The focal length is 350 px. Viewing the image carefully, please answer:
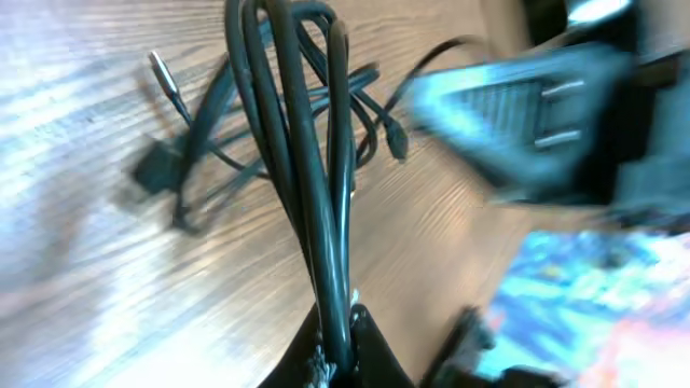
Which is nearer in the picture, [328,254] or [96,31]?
[328,254]

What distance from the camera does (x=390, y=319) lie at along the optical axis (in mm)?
461

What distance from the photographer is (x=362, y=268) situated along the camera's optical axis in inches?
16.87

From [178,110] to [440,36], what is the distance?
495 mm

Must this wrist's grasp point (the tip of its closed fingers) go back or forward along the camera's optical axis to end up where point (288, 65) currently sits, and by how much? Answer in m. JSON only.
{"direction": "back", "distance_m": 0.023}

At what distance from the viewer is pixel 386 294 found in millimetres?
459

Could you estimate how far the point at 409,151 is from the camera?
0.519 meters

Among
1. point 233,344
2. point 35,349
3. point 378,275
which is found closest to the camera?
point 35,349

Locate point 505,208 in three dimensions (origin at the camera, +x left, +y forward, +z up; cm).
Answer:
(-35.4, 77.7, -3.1)

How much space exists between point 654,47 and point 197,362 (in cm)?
34.3

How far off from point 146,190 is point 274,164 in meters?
0.234

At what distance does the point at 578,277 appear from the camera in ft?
2.981

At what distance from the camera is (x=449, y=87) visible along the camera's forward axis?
0.143m

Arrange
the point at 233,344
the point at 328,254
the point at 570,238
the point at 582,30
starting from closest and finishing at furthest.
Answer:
the point at 328,254 → the point at 582,30 → the point at 233,344 → the point at 570,238

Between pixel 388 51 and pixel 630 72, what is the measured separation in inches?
15.45

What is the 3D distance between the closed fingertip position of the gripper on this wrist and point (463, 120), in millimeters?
94

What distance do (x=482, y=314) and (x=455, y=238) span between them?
0.175 metres

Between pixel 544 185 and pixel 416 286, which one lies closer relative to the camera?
pixel 544 185

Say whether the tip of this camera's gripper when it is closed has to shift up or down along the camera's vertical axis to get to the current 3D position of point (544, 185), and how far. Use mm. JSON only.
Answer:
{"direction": "up", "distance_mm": 37}

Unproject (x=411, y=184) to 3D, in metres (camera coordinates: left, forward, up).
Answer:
(-0.096, 0.517, 0.014)

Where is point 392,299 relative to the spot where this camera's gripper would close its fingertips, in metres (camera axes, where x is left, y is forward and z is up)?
(-0.064, 0.372, -0.106)

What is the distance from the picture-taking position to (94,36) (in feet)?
0.799

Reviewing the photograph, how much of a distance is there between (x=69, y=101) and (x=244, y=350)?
0.771 feet

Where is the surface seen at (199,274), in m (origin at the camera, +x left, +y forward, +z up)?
(0.119, 0.286, -0.065)

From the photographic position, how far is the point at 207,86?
11.84 inches

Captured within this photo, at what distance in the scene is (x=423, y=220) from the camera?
0.533 metres

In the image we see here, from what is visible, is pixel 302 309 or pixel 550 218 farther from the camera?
pixel 550 218
